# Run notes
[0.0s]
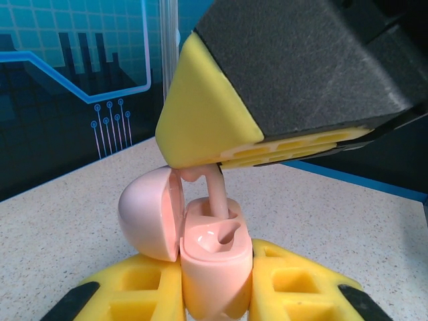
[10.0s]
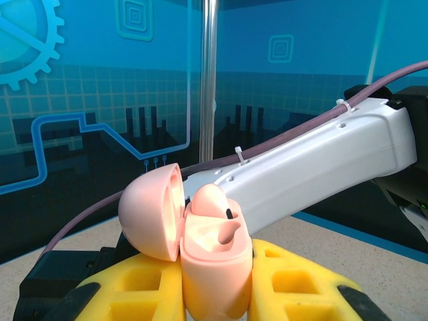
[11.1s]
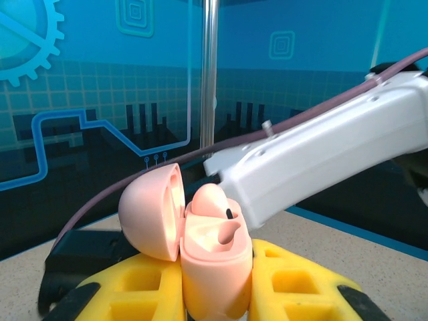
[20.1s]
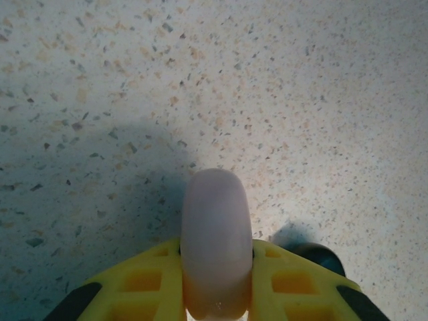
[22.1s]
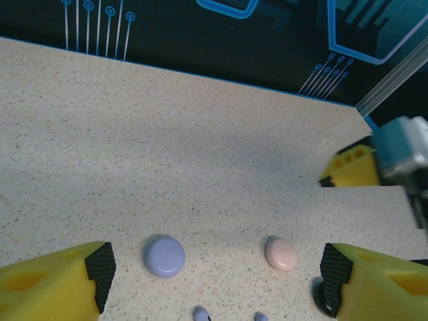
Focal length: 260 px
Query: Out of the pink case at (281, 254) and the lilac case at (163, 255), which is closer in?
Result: lilac case
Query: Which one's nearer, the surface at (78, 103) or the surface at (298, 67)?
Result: surface at (78, 103)
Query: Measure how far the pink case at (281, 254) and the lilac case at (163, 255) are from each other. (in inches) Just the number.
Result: 6.9
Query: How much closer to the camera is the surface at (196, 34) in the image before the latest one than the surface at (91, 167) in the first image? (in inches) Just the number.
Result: 20.0
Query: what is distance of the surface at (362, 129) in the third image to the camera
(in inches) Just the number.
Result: 7.3
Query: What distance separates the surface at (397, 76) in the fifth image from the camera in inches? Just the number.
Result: 30.7
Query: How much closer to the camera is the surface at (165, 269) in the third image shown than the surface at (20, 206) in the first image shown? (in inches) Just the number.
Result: 16.4
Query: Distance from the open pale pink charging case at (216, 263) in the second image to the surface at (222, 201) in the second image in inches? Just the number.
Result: 1.1
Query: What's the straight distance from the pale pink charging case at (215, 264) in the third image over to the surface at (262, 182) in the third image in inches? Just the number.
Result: 5.0
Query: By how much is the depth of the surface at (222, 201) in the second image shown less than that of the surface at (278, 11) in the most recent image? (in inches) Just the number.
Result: 18.9
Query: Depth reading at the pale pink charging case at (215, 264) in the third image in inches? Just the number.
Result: 2.5
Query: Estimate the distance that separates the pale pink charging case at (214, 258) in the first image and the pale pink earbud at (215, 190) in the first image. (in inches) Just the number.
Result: 1.1
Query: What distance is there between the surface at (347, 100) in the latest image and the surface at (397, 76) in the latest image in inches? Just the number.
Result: 5.9
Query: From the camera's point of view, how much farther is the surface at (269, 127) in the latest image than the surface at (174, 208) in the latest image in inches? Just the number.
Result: 8.7
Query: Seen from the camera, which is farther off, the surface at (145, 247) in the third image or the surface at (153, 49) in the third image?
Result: surface at (153, 49) in the third image
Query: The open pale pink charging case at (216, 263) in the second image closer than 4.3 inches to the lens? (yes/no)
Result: yes
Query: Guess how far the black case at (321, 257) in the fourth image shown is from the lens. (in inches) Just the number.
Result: 5.3
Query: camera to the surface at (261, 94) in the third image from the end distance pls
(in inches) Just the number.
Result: 32.3
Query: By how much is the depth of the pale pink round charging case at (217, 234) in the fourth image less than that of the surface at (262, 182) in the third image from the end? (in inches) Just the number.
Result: 4.7
